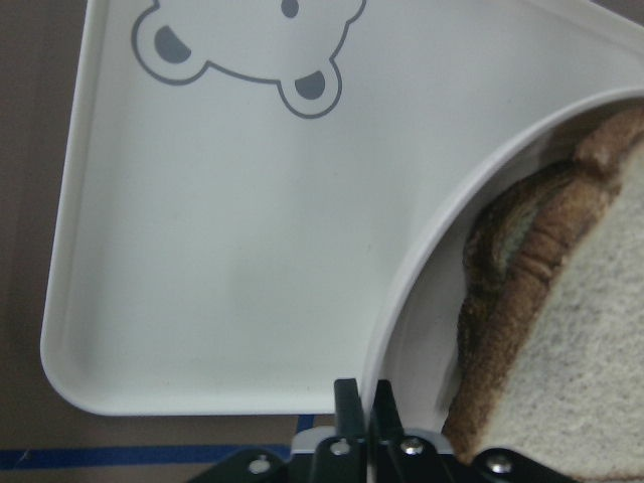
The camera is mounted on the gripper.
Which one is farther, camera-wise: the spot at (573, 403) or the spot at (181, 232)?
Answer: spot at (181, 232)
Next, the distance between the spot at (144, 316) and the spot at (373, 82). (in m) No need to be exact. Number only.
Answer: 0.17
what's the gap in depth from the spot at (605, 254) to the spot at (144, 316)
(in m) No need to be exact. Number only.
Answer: 0.06
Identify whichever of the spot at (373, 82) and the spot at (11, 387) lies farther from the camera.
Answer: spot at (373, 82)
